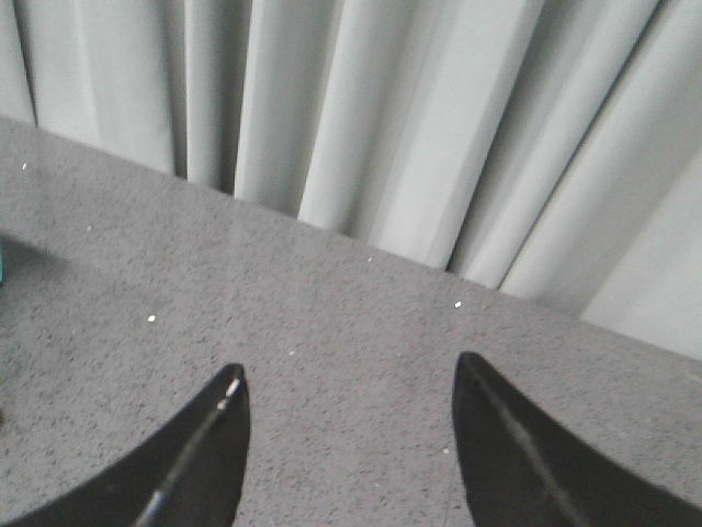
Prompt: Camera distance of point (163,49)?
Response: About 0.584 metres from the camera.

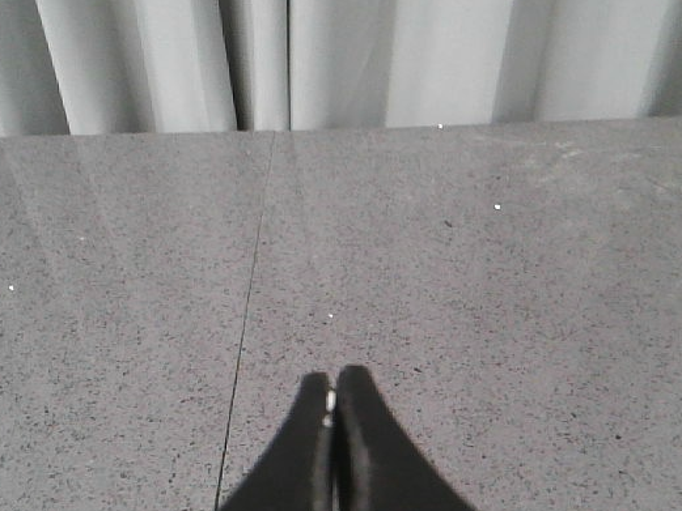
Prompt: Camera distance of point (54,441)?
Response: About 0.400 metres from the camera.

